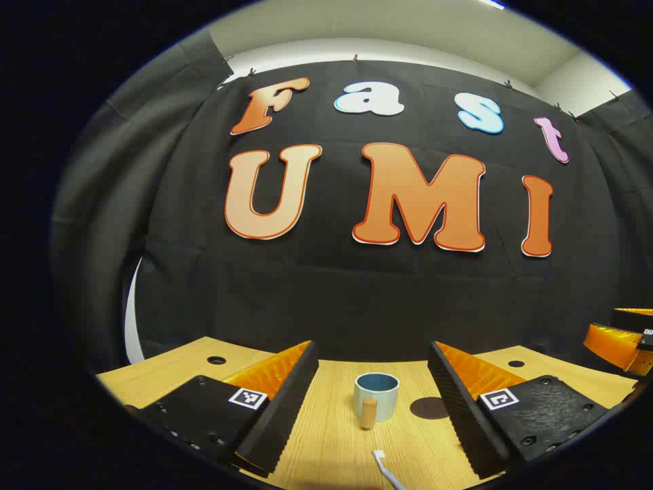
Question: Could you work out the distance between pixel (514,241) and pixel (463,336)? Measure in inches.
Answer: 13.4 in

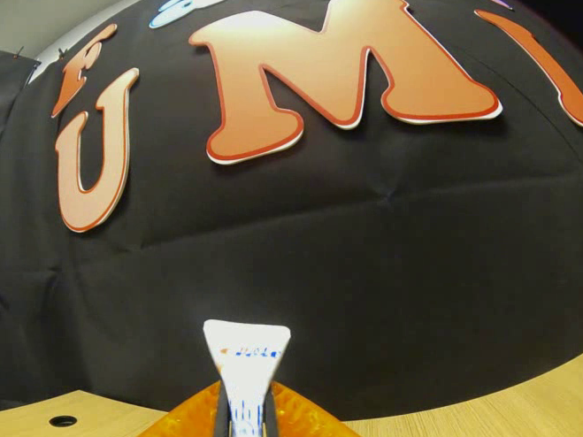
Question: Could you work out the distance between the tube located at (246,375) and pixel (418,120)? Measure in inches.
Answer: 11.4 in

